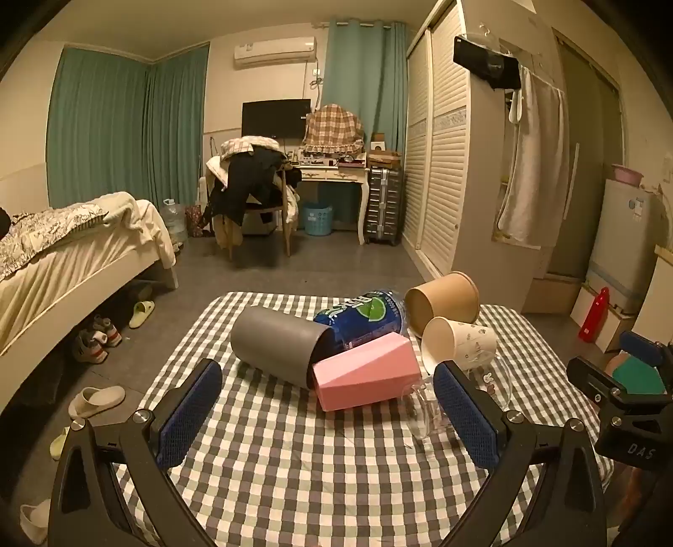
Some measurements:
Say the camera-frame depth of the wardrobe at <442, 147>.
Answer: around 139.5 cm
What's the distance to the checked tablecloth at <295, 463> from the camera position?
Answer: around 18.0 cm
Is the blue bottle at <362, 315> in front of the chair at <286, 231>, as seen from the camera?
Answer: yes
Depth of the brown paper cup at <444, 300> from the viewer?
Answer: around 31.0 cm
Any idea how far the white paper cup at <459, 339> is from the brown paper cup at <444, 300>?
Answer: around 7.5 cm
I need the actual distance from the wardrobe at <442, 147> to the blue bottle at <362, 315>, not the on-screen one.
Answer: around 163.6 cm
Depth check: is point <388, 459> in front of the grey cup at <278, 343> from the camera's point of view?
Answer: yes
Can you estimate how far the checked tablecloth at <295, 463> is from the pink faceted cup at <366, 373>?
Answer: around 10.2 cm
